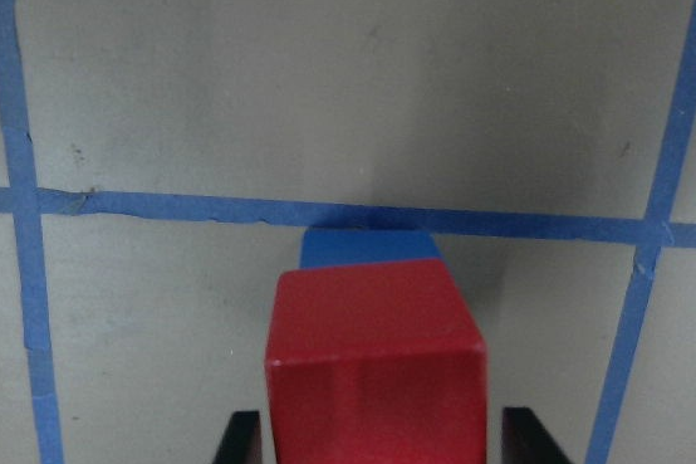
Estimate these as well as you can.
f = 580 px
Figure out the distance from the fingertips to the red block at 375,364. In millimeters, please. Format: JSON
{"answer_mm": 43}
